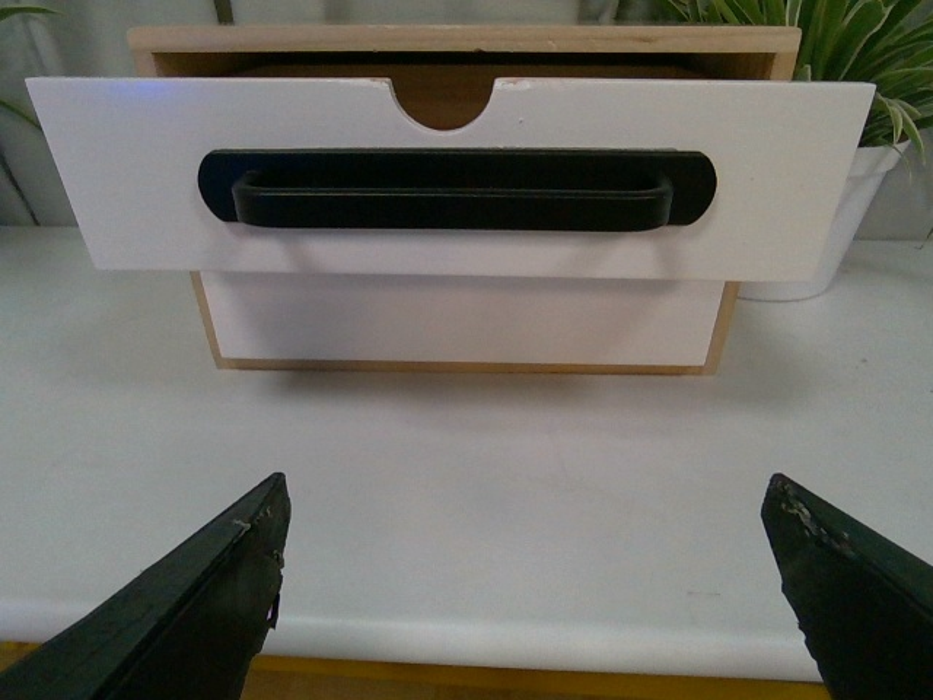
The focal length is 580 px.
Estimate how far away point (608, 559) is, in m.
0.267
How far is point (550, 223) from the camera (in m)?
0.208
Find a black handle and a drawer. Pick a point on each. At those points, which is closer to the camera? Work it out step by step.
Black handle: at (296, 190), depth ≈ 20.9 cm
Drawer: at (131, 142), depth ≈ 23.0 cm
Compare the depths: 20.9 < 23.0
Answer: black handle
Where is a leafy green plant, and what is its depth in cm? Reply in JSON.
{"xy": [876, 43], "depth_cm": 40.1}
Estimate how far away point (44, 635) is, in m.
0.244
